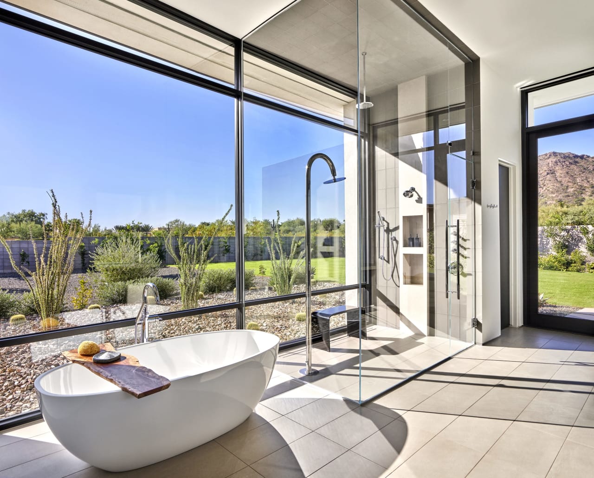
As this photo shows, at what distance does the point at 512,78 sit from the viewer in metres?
4.66

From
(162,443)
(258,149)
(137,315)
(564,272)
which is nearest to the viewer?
(162,443)

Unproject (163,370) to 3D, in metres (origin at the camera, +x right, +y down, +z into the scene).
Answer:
(-1.02, 1.00, 2.77)

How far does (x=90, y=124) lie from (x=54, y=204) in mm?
676

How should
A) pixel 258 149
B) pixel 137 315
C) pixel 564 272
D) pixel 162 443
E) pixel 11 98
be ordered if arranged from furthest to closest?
1. pixel 564 272
2. pixel 258 149
3. pixel 137 315
4. pixel 11 98
5. pixel 162 443

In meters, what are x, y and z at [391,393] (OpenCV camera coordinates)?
(0.75, 1.23, 2.87)

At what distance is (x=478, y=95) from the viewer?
4195mm

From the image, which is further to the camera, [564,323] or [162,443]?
[564,323]

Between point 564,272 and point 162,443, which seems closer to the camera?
point 162,443

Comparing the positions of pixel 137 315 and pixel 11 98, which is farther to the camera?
pixel 137 315

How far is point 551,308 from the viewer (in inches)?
185

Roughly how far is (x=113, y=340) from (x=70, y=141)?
5.19 ft

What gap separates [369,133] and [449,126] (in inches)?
56.8

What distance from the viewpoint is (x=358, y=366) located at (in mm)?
2705

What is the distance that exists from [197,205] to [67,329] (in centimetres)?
145

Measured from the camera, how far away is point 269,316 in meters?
3.60

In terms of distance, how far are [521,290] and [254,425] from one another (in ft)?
13.8

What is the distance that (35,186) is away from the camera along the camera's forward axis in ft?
8.46

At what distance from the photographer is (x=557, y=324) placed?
469 cm

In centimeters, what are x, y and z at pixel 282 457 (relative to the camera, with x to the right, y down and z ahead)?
(-8, 124, 206)

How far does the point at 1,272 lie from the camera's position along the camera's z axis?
2.46 metres

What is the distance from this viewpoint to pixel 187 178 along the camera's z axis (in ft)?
11.0

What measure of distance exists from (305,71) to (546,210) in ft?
12.1
